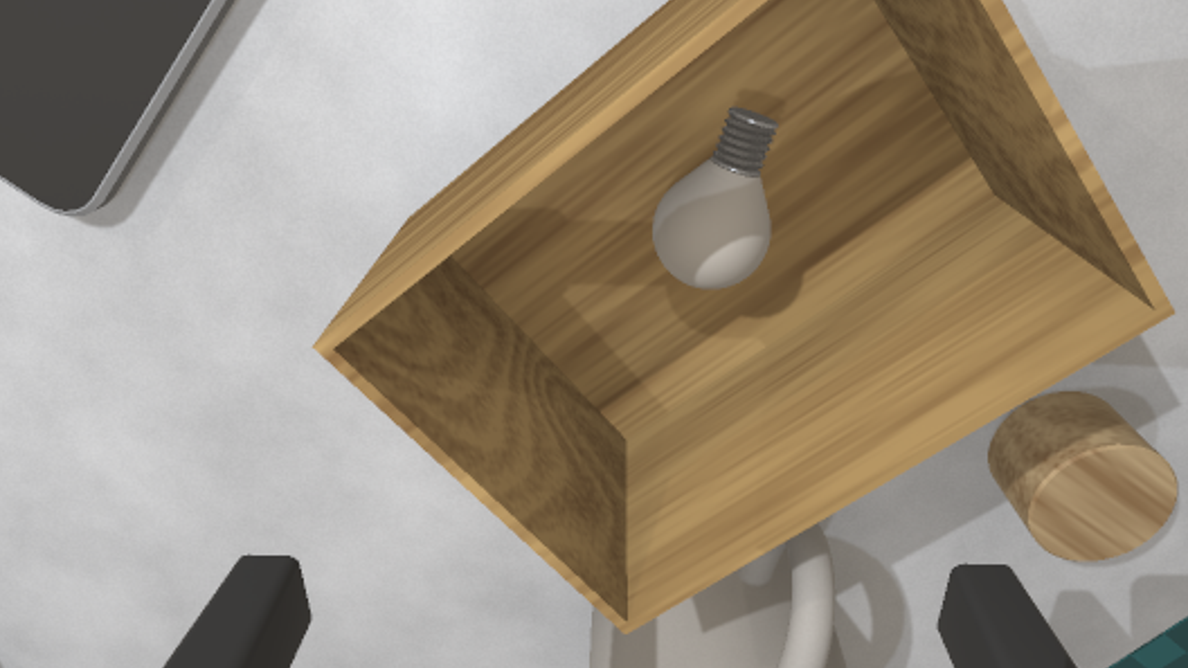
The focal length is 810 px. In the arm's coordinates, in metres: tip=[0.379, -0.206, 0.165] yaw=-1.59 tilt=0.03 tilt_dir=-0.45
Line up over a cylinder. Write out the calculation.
Cylinder: pixel (1081, 477)
Going straight down, the gripper lands at: (624, 297)
Gap right in the picture ≈ 0.118 m
Gap up in the picture ≈ -0.038 m
Picture right, in the arm's axes = (cos(yaw), sin(yaw)) = (cos(-1.59), sin(-1.59)) = (-0.019, -1.000)
Picture up, in the arm's axes = (-sin(yaw), cos(yaw)) = (1.000, -0.019)
Move = gap right × picture right + gap up × picture up = 0.118 × (-0.019, -1.000) + (-0.038) × (1.000, -0.019) = (-0.040, -0.117) m
Goal = tip + move = (0.379, -0.206) + (-0.040, -0.117) = (0.339, -0.323) m
Length of the move = √((-0.040)² + (-0.117)²) = 0.124 m
Lined up before moving (within 0.02 m)? 0.124 ≥ 0.02, so no
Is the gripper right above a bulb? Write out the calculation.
Bulb: pixel (718, 210)
Going straight down, the gripper lands at: (624, 297)
Gap right in the picture ≈ 0.020 m
Gap up in the picture ≈ 0.032 m
Picture right, in the arm's axes = (cos(yaw), sin(yaw)) = (cos(-1.59), sin(-1.59)) = (-0.019, -1.000)
Picture up, in the arm's axes = (-sin(yaw), cos(yaw)) = (1.000, -0.019)
Move = gap right × picture right + gap up × picture up = 0.020 × (-0.019, -1.000) + 0.032 × (1.000, -0.019) = (0.032, -0.021) m
Goal = tip + move = (0.379, -0.206) + (0.032, -0.021) = (0.411, -0.227) m
Length of the move = √(0.032² + (-0.021)²) = 0.038 m
Lined up (within 0.02 m)? 0.038 ≥ 0.02, so no
